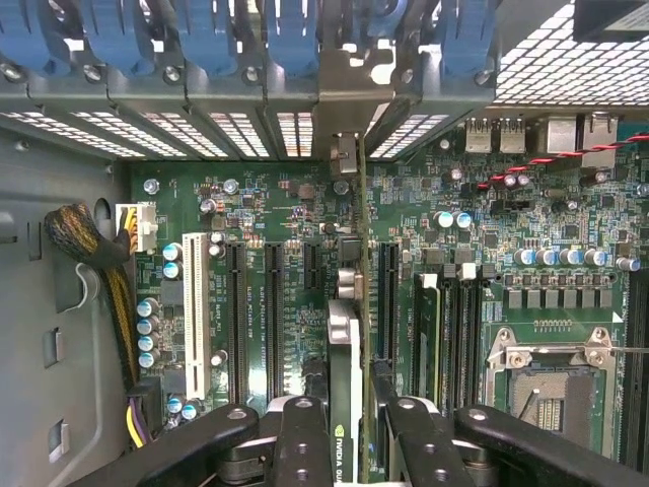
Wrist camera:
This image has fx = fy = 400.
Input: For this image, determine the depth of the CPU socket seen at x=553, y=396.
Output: The CPU socket seen at x=553, y=396 lies at roughly 23 cm from the camera.
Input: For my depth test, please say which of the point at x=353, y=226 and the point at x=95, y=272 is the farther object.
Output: Measured from the camera, the farther of the point at x=353, y=226 and the point at x=95, y=272 is the point at x=353, y=226.
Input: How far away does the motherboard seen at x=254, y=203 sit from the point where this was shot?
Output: The depth of the motherboard seen at x=254, y=203 is 21 cm.
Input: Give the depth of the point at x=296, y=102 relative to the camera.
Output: The point at x=296, y=102 is at a depth of 11 cm.
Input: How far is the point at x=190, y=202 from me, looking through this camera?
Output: The depth at the point at x=190, y=202 is 21 cm.
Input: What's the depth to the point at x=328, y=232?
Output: The depth of the point at x=328, y=232 is 21 cm.
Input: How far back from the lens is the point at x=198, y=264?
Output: The photo places the point at x=198, y=264 at a depth of 20 cm.
